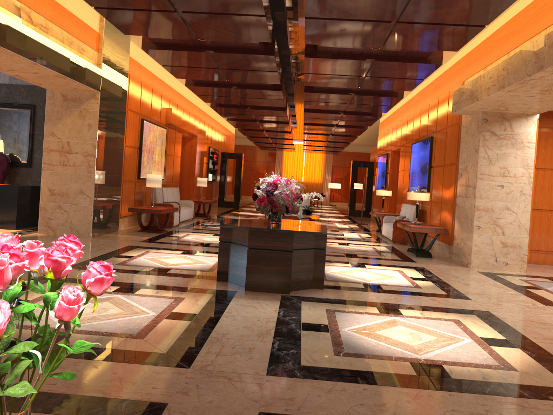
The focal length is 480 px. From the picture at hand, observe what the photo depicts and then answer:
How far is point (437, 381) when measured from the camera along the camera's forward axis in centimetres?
321

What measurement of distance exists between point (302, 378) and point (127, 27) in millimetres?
5471

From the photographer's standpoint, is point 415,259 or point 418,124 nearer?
point 415,259

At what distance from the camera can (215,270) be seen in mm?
6558

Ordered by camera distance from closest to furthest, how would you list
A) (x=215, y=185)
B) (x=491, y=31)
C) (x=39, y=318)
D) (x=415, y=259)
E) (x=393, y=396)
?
1. (x=39, y=318)
2. (x=393, y=396)
3. (x=491, y=31)
4. (x=415, y=259)
5. (x=215, y=185)

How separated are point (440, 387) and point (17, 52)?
20.8ft

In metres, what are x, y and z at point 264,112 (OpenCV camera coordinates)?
(-0.35, -2.20, 13.93)

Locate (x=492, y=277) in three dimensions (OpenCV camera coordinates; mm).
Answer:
(3397, 1403, 7534)

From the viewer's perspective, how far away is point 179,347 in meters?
3.53

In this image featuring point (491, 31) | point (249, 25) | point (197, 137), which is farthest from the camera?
point (197, 137)

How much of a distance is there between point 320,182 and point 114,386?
3041 cm

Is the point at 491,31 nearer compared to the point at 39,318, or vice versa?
the point at 39,318

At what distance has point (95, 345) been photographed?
346 centimetres

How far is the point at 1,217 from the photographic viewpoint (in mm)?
9367

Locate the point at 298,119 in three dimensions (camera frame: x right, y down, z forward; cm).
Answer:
(98, -308, 2146)

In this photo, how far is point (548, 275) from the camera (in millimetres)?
8135

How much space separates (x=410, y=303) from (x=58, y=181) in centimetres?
685

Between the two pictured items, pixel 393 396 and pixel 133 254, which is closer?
pixel 393 396

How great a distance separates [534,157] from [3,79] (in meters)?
10.6

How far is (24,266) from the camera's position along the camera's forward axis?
2.69 ft

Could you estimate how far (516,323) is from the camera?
4.84 meters

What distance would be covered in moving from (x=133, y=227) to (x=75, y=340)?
785 centimetres

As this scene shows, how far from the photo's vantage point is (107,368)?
3.07 meters
